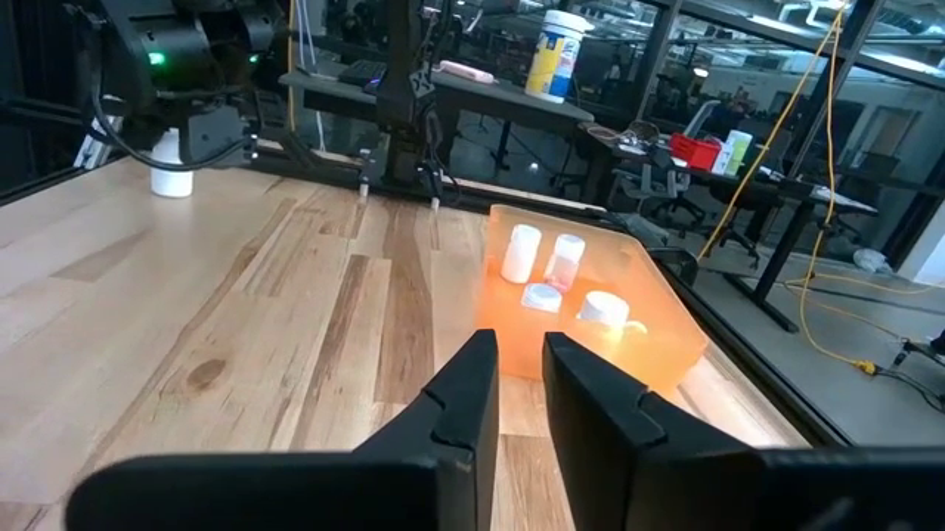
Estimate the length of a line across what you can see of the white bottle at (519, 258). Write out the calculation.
Physical size ≈ 6.7 cm
Opposite edges: (512, 282), (530, 225)
Size in pixels = √((530 - 512)² + (282 - 225)²) = 60 px
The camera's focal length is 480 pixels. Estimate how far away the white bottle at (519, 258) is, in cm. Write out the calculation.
Depth = focal length · physical size / size in pixels = 480 · 6.7 / 60 = 53.6 cm
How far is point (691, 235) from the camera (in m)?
3.552
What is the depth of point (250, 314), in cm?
38.4
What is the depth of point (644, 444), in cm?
5.9
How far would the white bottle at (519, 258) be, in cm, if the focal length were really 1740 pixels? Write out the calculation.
Depth = focal length · physical size / size in pixels = 1740 · 6.7 / 60 = 194.3 cm
